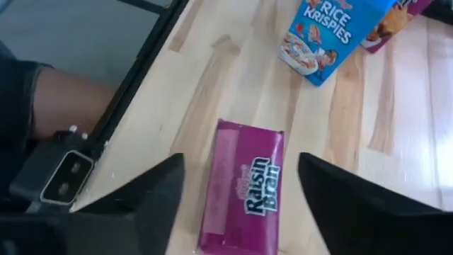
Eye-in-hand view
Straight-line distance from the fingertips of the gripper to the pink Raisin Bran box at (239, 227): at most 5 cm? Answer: Yes.
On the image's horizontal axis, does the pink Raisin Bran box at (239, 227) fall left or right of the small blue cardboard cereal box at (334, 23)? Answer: left
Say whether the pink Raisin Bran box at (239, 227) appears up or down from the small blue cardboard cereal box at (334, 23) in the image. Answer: down
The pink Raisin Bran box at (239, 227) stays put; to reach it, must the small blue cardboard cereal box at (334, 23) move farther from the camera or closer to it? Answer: closer
